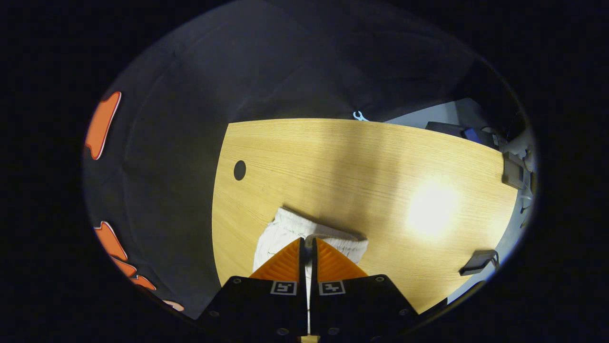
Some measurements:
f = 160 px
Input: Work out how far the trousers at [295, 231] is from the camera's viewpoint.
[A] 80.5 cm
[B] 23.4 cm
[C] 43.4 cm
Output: B
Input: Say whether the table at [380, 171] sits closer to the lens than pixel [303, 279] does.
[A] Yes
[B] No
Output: B
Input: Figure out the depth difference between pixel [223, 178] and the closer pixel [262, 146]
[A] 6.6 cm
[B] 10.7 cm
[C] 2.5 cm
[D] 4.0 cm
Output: A
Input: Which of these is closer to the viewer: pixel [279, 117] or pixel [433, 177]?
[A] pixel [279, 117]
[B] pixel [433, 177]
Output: B
